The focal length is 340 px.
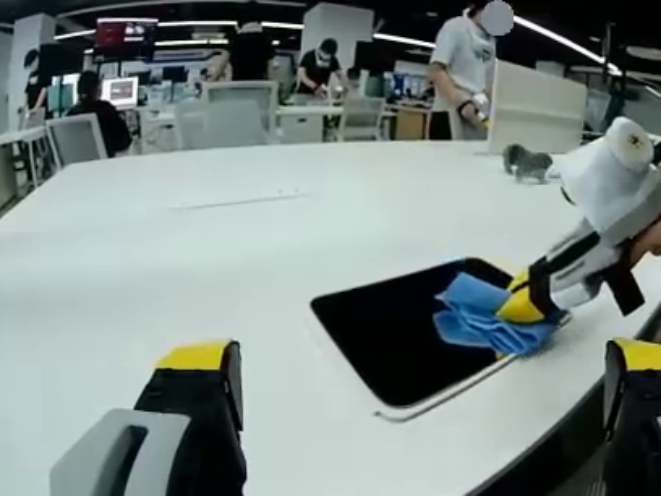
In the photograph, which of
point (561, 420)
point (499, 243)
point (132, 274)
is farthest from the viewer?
point (499, 243)

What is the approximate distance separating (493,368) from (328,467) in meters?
0.152

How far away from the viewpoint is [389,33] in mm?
5025

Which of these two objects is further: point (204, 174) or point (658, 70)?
point (658, 70)

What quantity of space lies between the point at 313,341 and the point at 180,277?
189 millimetres

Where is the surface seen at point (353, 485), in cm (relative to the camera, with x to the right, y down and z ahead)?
(0.3, 14.2, 17.1)

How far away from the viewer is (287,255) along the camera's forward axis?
0.443m

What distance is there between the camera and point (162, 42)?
4793mm

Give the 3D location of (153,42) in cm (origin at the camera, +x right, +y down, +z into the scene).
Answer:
(-169.2, -163.8, 233.9)

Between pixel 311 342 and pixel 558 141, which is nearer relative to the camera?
pixel 311 342

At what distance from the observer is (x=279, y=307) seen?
34.2 cm

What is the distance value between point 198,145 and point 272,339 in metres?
1.144

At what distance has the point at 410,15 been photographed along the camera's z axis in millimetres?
4749

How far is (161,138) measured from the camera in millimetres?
2611

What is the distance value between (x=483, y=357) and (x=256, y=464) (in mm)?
195

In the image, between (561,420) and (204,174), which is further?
(204,174)

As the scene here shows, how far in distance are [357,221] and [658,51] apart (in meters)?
6.173

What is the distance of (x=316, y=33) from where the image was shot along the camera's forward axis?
5.014 metres

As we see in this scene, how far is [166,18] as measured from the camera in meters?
4.584

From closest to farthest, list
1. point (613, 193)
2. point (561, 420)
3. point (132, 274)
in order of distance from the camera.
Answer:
point (613, 193) → point (561, 420) → point (132, 274)

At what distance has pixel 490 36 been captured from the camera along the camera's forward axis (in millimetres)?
1524

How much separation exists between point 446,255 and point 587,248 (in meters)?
0.219

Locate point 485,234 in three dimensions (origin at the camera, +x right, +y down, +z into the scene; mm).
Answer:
(239, -19, 497)
